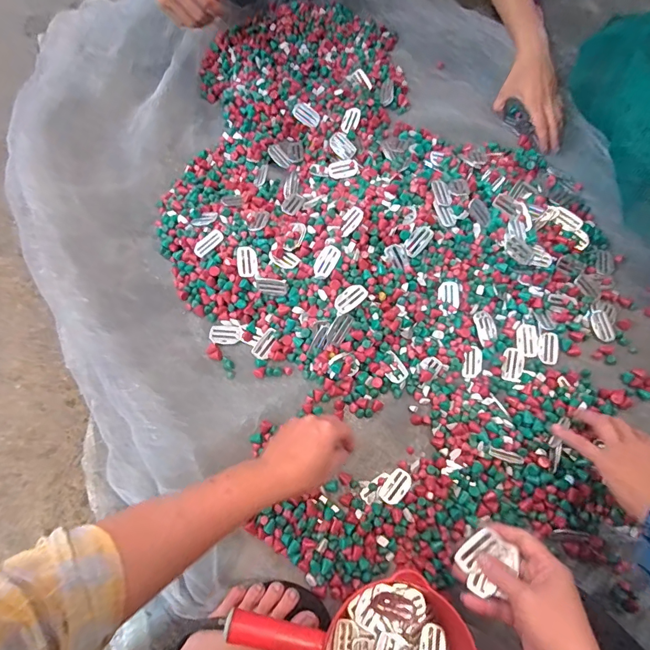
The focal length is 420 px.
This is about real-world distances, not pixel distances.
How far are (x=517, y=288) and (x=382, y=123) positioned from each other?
0.37 meters

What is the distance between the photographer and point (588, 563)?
50.1cm

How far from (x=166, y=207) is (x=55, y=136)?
0.21 meters

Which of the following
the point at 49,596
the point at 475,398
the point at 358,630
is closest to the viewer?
the point at 49,596

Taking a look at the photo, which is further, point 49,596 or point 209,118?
point 209,118

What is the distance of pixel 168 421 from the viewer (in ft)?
1.70

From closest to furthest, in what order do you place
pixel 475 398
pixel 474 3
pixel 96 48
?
1. pixel 475 398
2. pixel 96 48
3. pixel 474 3

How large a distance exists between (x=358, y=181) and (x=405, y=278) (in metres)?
0.18

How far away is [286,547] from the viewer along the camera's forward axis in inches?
19.49

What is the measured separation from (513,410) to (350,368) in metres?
0.23

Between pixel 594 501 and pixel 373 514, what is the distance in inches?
10.73

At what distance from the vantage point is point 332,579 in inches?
19.27

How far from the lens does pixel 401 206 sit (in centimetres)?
59.8

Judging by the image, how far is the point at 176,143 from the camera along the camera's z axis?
0.71m

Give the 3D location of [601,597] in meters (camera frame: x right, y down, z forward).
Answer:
(0.322, 0.317, 0.486)

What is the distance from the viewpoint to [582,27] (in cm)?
80.7

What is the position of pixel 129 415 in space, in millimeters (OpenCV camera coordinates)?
(-227, 106, 486)

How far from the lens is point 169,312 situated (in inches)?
24.13

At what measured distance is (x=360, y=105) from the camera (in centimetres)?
73.4

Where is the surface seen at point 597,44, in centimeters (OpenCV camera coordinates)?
(40.3, -41.4, 61.6)

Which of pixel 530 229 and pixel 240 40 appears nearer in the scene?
pixel 530 229

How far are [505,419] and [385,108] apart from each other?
55.7 centimetres
